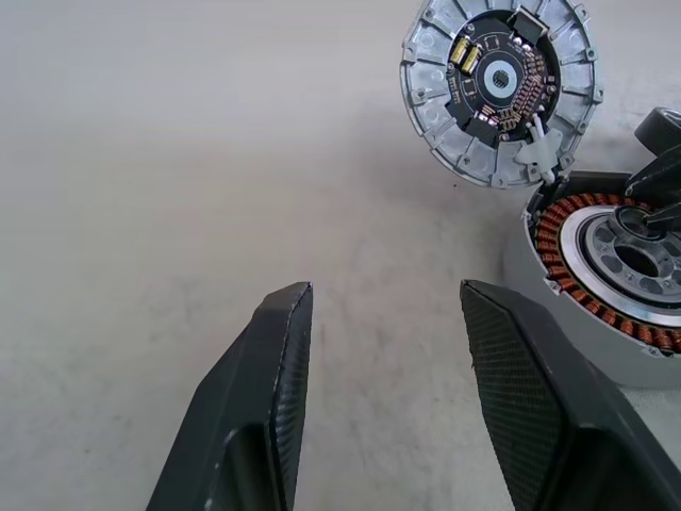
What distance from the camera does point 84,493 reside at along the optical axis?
0.370 ft

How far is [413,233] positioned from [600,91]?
0.10 m

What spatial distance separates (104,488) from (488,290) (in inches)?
4.57

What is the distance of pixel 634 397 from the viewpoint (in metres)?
0.14

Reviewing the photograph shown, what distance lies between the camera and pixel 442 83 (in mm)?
155

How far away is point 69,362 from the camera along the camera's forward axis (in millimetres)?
136

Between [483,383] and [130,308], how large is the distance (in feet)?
0.40

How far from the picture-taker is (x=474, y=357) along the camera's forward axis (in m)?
0.11

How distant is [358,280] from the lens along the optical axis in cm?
16.5

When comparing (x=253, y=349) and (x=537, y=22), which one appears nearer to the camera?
(x=253, y=349)

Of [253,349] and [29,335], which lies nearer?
[253,349]

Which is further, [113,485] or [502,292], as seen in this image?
[113,485]

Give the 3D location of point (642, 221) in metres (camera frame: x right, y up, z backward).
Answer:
(0.119, 0.015, -0.161)

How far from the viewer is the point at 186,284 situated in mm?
158

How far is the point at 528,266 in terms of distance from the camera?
0.15 metres

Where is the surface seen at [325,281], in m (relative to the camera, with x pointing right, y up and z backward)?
(-0.006, -0.009, -0.163)

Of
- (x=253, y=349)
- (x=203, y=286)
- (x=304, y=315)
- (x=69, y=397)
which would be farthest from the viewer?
(x=203, y=286)

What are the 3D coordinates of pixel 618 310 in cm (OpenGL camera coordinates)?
(9.5, -1.7, -13.9)

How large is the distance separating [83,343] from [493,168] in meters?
0.16

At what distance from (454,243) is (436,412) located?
0.247 feet

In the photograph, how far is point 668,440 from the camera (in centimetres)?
13.4

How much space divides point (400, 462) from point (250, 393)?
7.8 cm

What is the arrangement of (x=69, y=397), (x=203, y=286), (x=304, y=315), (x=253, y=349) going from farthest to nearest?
(x=203, y=286)
(x=69, y=397)
(x=304, y=315)
(x=253, y=349)
